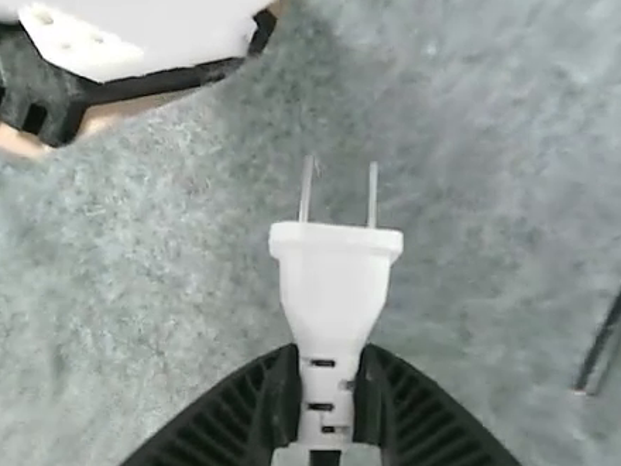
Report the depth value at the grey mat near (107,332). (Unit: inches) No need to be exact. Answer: 8 inches
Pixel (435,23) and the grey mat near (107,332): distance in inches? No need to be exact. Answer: 5 inches
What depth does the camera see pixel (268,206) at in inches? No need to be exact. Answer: 7 inches
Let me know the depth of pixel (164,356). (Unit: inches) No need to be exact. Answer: 7 inches
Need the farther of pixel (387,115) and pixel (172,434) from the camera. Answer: pixel (387,115)
